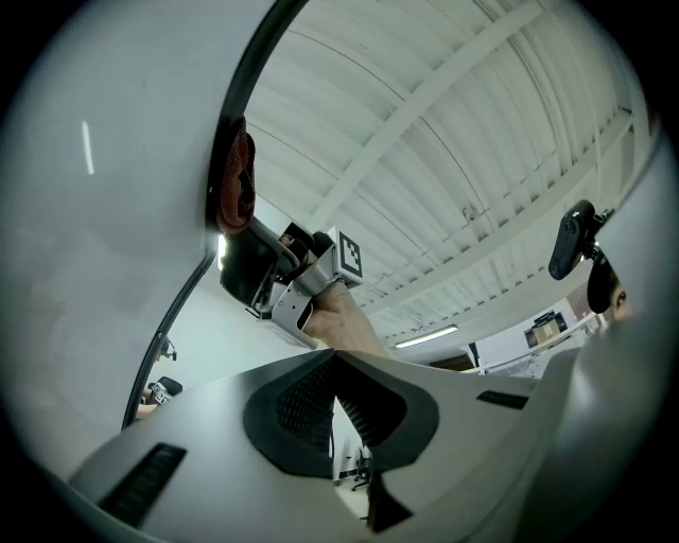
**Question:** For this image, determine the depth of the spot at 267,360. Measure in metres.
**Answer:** 2.04 meters

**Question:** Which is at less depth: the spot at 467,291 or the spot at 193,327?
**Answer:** the spot at 193,327

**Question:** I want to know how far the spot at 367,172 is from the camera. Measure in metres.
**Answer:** 1.10 meters

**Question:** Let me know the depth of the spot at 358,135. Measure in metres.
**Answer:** 0.90 meters

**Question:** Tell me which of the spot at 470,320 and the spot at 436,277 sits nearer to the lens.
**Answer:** the spot at 436,277

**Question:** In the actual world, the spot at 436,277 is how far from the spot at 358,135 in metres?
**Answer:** 1.68 meters

